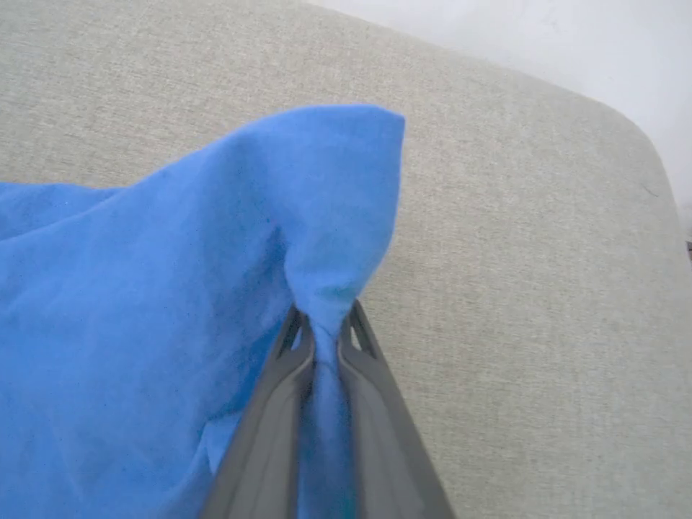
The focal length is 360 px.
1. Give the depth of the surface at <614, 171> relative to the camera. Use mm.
Roughly 333 mm from the viewpoint.
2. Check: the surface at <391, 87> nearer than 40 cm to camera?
yes
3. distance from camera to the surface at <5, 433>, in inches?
Around 4.9 in.
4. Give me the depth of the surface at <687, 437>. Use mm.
Somewhere near 251 mm.
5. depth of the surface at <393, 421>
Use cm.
Somewhere near 6.2 cm.
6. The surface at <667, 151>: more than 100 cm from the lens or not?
no
